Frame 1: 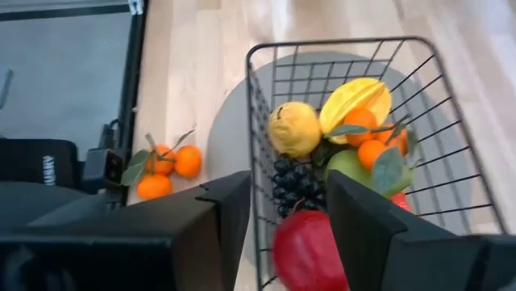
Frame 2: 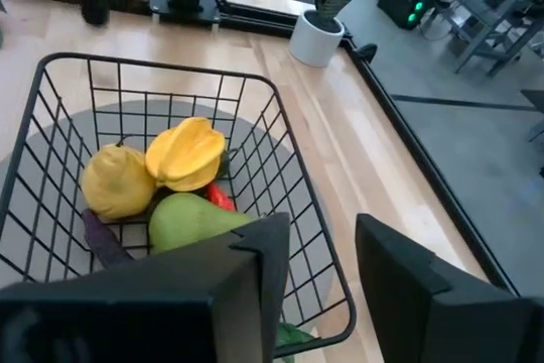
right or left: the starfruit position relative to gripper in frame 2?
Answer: Left
